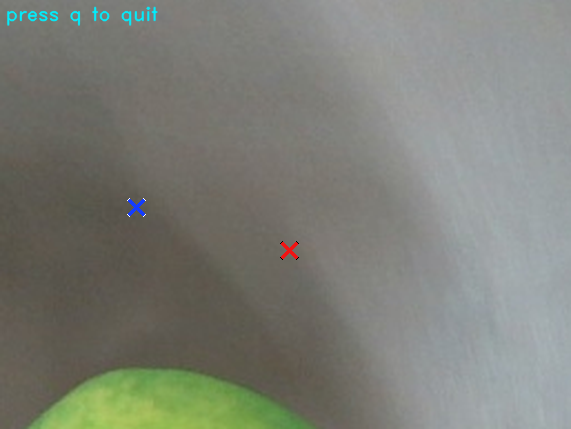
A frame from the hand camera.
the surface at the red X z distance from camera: 21.7 centimetres.
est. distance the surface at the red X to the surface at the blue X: 4.0 centimetres.
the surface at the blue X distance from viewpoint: 22.0 centimetres.
